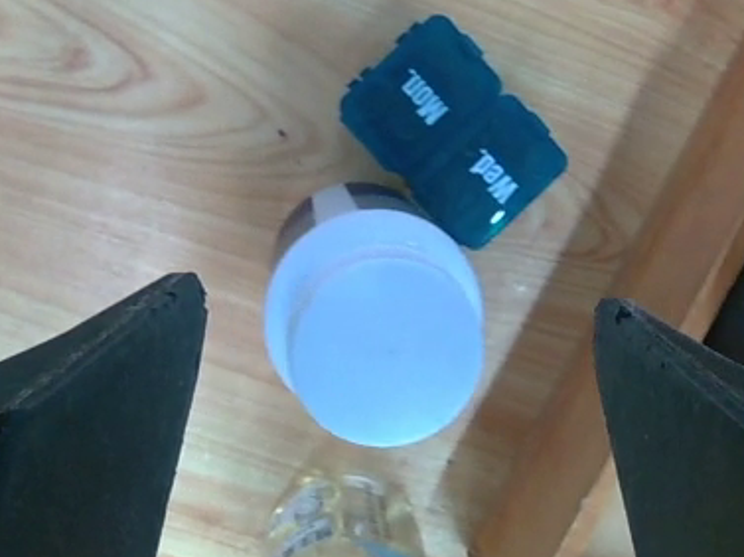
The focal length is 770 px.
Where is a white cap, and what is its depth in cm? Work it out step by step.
Position in the image: (372, 301)
Edges: (373, 210), (373, 445)
Size in pixels = 445 - 210 = 235 px
Real size: about 4.8 cm
Distance from the camera = focal length * real size / size in pixels = 770 * 4.8 / 235 = 15.7 cm
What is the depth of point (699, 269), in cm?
20.4
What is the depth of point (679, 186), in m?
0.235
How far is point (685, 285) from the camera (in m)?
0.207
